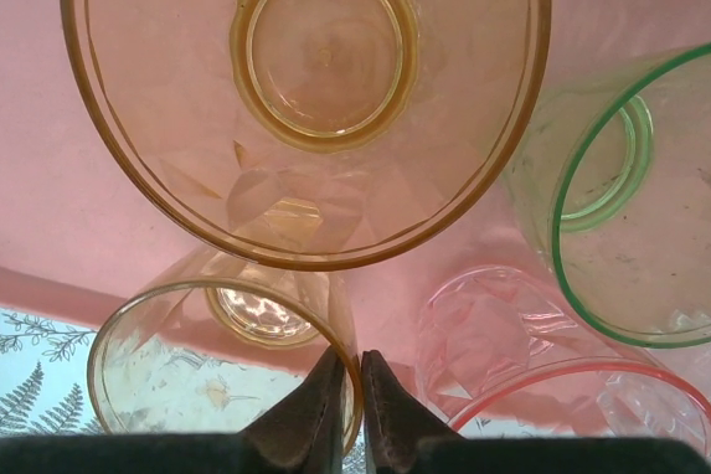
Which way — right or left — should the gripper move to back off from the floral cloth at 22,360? Right
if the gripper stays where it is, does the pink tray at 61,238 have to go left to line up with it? No
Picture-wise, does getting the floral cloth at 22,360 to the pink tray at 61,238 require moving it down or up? Up
